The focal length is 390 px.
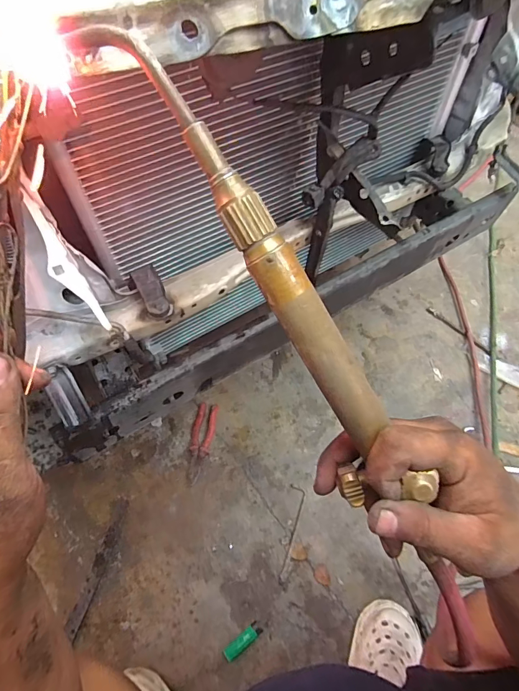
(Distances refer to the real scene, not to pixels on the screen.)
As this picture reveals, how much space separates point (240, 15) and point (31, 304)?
38.2 cm

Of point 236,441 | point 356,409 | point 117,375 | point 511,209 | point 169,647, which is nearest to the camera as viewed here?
point 356,409

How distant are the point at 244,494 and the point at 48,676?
2.056ft

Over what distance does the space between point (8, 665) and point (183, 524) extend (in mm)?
649

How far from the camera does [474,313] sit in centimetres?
112.3

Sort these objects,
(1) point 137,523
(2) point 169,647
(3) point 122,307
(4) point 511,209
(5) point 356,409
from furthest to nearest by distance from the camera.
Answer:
(4) point 511,209 → (1) point 137,523 → (2) point 169,647 → (3) point 122,307 → (5) point 356,409

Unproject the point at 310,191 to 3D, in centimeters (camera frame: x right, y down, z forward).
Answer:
(6.1, -18.3, 45.9)

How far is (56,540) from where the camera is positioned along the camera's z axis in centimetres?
81.2

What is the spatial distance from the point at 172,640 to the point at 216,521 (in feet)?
0.725

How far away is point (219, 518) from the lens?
85.8cm

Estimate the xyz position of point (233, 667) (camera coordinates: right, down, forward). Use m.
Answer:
(-0.050, 0.607, 0.731)

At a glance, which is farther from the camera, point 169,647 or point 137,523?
point 137,523

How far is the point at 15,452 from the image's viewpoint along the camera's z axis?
0.620 feet

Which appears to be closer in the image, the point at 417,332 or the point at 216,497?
the point at 216,497

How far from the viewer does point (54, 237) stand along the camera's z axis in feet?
1.253

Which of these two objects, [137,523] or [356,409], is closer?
[356,409]

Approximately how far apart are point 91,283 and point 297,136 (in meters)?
0.340

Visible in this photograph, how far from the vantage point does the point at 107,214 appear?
0.466 metres

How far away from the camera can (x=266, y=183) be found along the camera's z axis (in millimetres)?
577

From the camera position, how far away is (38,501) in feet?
0.653

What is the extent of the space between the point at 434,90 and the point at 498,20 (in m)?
0.117

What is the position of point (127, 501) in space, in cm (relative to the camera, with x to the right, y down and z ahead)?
(-29.1, 34.3, 85.5)

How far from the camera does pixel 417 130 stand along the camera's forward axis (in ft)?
2.179
